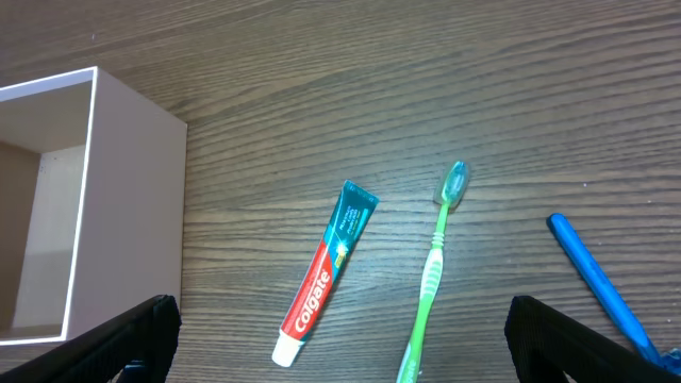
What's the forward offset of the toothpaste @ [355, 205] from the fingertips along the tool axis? approx. 170 mm
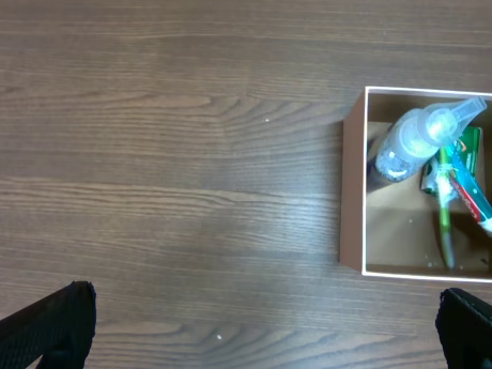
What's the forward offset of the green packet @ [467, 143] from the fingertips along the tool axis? approx. 323 mm
